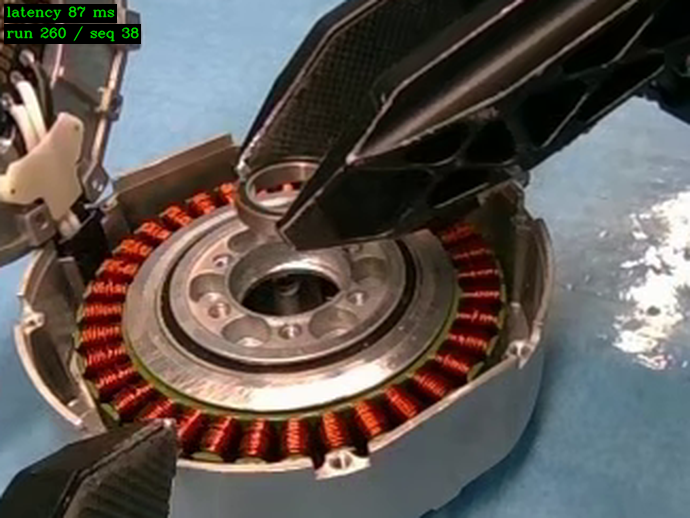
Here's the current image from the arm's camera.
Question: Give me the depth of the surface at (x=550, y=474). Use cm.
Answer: 15.1

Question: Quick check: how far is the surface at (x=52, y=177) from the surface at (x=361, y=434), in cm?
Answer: 7.5

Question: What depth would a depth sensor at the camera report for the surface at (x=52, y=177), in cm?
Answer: 15.5

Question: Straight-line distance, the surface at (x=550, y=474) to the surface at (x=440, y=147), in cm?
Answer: 6.8

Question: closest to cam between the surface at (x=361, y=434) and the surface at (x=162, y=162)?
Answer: surface at (x=361, y=434)

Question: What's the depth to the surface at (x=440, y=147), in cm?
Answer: 12.3

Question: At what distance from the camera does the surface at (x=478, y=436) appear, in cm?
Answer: 13.6

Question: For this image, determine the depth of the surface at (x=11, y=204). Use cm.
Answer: 14.8

